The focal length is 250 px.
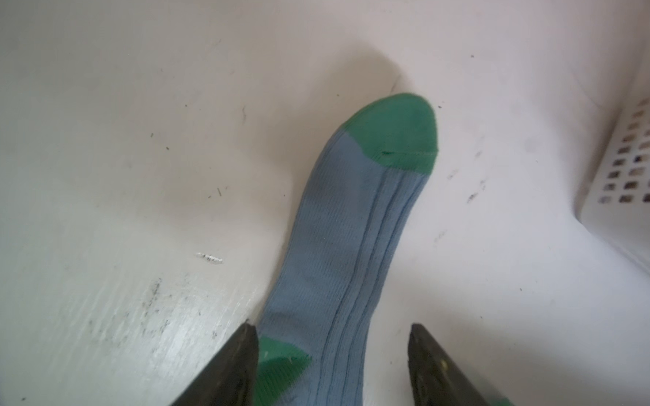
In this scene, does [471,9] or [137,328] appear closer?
[137,328]

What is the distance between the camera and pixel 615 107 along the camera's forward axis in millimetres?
209

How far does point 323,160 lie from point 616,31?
0.947ft

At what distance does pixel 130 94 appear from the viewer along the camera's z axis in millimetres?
127

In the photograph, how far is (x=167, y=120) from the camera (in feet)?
0.430

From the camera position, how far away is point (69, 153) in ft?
0.404

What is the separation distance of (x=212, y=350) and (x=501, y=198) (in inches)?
8.79

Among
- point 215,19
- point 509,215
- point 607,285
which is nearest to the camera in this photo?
point 215,19

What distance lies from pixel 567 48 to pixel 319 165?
230 millimetres

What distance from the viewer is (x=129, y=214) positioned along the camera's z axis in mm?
131

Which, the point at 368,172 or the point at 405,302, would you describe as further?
the point at 405,302

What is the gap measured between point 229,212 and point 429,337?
0.113m

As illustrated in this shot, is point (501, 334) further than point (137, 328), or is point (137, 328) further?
point (501, 334)

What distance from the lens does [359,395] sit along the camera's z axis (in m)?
0.168

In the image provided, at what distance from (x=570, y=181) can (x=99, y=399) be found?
1.173 ft

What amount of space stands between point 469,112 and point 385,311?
0.481ft

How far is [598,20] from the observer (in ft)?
0.647

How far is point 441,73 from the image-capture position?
0.542ft

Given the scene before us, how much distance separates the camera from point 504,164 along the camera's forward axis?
0.185 metres

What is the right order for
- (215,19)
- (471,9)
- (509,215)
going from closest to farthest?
(215,19) < (471,9) < (509,215)

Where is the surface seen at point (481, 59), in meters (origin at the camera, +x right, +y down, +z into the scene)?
(0.114, -0.099, 0.172)

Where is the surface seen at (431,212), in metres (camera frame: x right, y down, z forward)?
(0.076, 0.006, 0.172)

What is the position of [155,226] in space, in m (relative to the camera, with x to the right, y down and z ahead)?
(-0.090, 0.011, 0.134)
